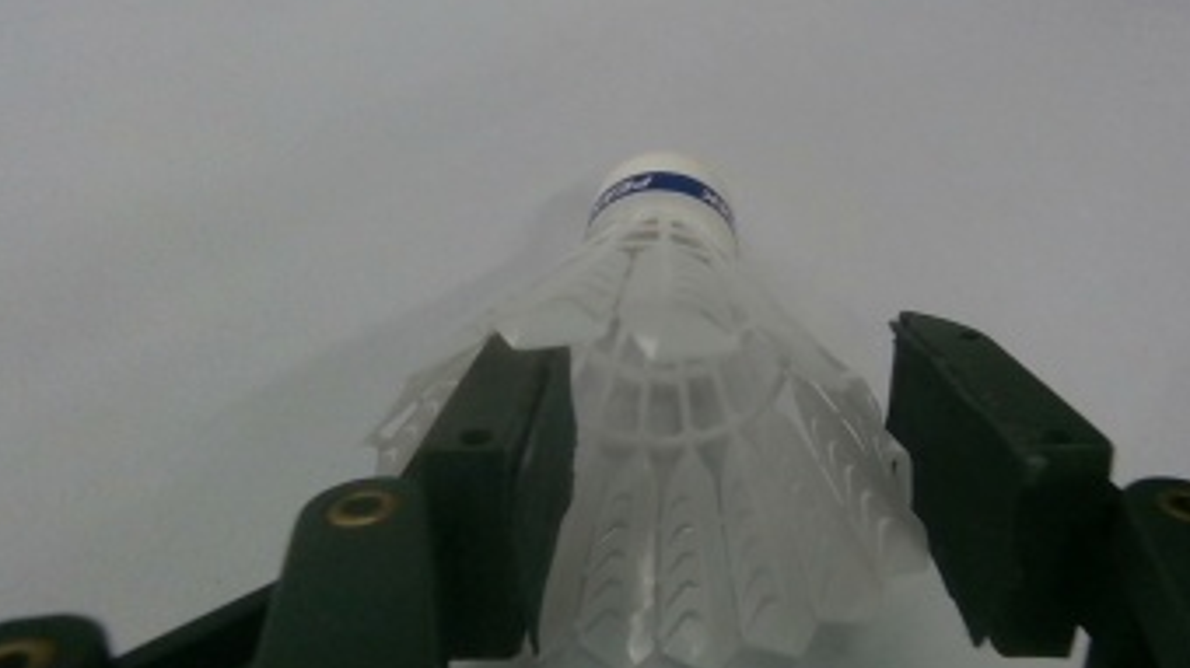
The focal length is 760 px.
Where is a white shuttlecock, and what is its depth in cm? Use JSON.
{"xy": [736, 529], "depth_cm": 9.7}
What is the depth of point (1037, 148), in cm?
19.2
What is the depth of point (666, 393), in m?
0.100
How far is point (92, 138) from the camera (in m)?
0.132
